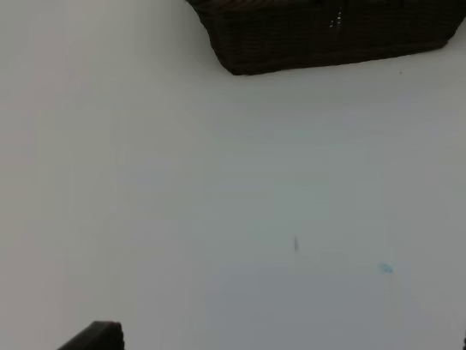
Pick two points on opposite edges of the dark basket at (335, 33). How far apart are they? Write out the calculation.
Actual size ≈ 24.7 cm
Edges: (209, 37), (451, 37)
Apparent size = 451 - 209 = 242 px
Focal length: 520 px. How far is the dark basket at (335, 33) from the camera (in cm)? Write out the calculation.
Distance from the camera = focal length · actual size / apparent size = 520 · 24.7 / 242 = 53.1 cm
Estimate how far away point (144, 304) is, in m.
0.385
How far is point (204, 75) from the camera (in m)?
0.532
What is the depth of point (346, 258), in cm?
40.8
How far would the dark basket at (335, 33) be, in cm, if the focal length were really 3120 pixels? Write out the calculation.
Distance from the camera = focal length · actual size / apparent size = 3120 · 24.7 / 242 = 318.4 cm
